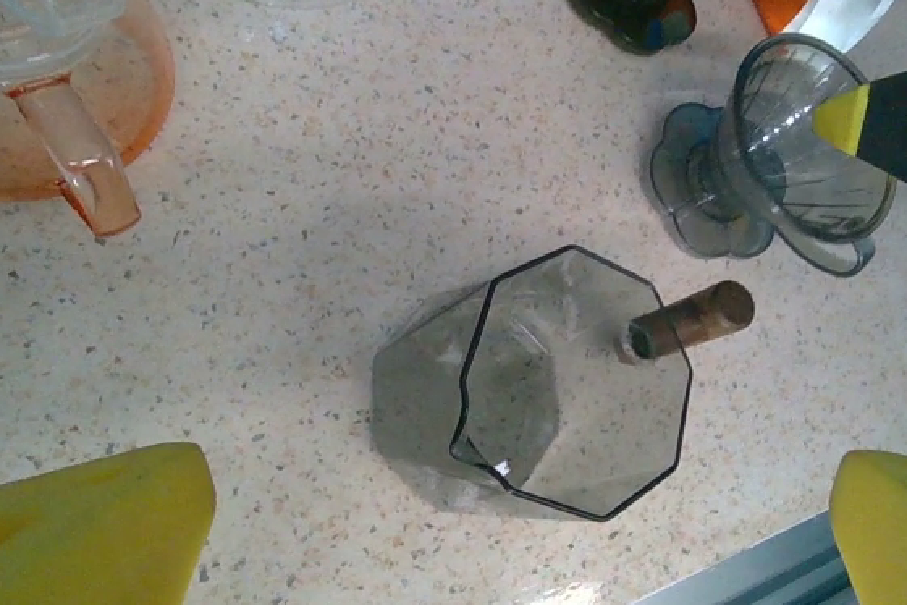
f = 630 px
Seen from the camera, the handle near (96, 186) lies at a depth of 0.17 m.
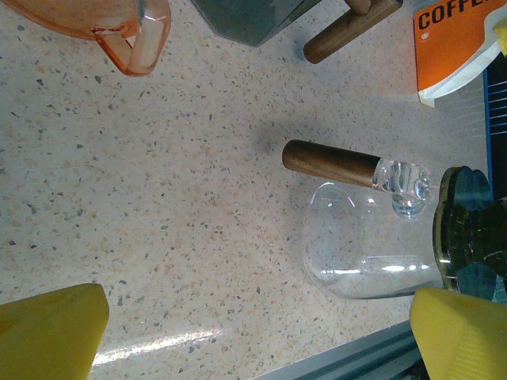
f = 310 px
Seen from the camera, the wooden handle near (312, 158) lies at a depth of 0.20 m.
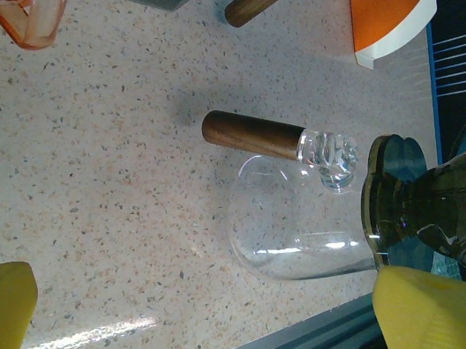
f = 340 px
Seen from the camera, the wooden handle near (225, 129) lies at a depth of 0.21 m.
